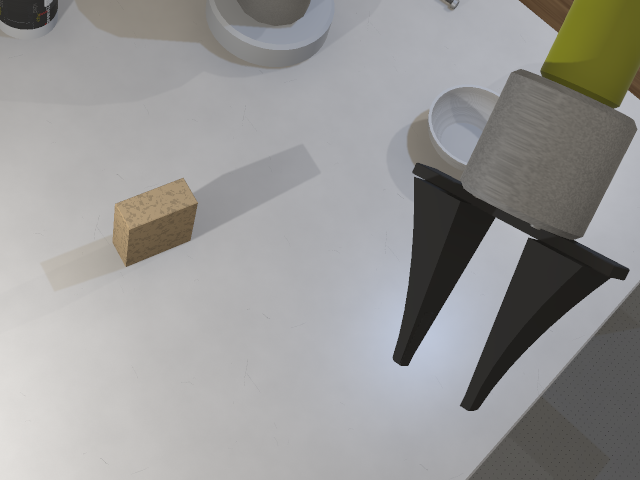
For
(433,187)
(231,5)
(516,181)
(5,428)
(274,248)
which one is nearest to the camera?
(516,181)

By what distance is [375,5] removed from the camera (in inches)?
44.48

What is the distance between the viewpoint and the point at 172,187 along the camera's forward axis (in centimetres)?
89.6

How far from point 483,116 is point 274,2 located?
238 mm

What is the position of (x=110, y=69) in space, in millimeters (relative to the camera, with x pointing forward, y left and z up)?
(1024, 201, 164)

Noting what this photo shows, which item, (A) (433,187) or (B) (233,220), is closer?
(A) (433,187)

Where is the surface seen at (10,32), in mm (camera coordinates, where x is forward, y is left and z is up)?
(1014, 295, 198)

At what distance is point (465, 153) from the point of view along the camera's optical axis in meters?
1.057

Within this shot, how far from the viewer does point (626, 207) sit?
3.511 ft

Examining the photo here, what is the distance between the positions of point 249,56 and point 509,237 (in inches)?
12.17

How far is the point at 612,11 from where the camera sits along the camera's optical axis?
1.542 ft

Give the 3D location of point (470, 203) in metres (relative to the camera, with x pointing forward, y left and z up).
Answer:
(0.511, -0.072, 0.018)

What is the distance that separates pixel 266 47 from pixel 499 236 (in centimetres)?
29.0

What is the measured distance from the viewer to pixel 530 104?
474 mm

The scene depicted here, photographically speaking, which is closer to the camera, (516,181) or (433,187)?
(516,181)

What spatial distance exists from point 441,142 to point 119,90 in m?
0.318

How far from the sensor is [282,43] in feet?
3.400

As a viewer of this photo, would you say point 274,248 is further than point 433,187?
Yes

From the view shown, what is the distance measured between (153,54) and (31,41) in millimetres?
116

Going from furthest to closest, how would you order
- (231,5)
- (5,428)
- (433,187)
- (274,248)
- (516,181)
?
(231,5)
(274,248)
(5,428)
(433,187)
(516,181)

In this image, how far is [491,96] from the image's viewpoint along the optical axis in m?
1.060

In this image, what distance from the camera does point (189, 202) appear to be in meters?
0.892

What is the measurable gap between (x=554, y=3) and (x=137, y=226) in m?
0.767
